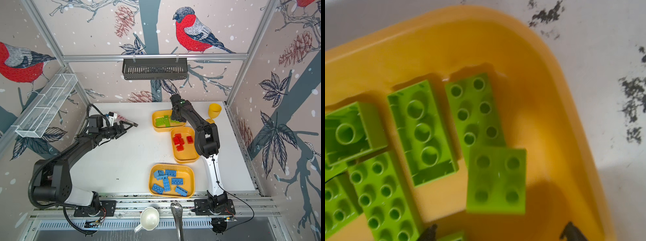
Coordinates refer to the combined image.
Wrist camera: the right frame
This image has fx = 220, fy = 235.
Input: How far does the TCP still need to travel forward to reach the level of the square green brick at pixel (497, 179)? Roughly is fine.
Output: Approximately 3 cm.
